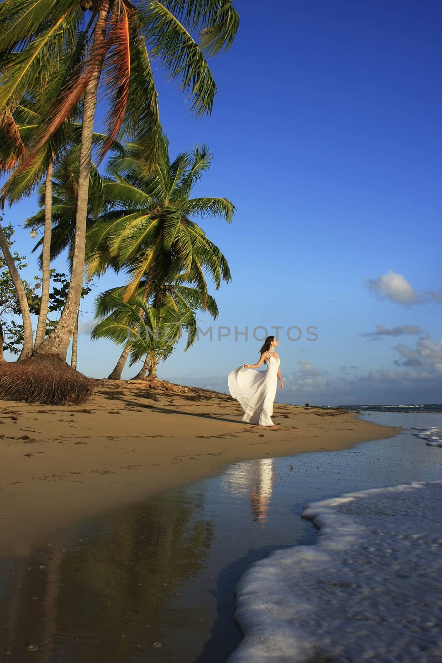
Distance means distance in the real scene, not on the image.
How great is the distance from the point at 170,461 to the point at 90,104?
10.4 metres

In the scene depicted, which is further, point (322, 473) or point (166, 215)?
point (166, 215)

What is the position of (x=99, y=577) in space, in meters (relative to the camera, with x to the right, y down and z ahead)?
(-0.58, 1.17, 2.47)

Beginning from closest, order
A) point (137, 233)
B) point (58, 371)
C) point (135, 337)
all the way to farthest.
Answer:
point (58, 371), point (135, 337), point (137, 233)

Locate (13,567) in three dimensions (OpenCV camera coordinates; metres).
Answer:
(-1.01, 1.15, 2.52)

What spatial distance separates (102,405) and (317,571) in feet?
29.1

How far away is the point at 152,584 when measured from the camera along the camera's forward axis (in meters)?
2.43

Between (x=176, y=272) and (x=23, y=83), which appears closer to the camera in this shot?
(x=23, y=83)

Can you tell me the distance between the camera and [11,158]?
15438 mm

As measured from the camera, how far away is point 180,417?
34.9 ft

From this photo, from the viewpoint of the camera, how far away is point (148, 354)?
64.0 feet

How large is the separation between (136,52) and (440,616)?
14261 mm

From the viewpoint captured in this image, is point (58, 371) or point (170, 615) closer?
point (170, 615)

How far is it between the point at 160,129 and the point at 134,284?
906cm

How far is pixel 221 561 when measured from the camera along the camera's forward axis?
2824 mm

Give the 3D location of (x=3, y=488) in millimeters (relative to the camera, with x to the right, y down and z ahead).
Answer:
(-1674, 1210, 3977)

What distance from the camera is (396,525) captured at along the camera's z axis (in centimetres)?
367

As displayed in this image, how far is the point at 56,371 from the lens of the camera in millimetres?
10844

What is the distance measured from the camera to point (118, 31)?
1145 centimetres

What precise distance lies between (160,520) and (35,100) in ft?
56.4

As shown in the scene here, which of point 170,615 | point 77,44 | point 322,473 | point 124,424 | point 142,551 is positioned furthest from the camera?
point 77,44

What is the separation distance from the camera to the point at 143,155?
14.7 metres

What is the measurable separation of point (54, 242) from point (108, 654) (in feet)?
85.2
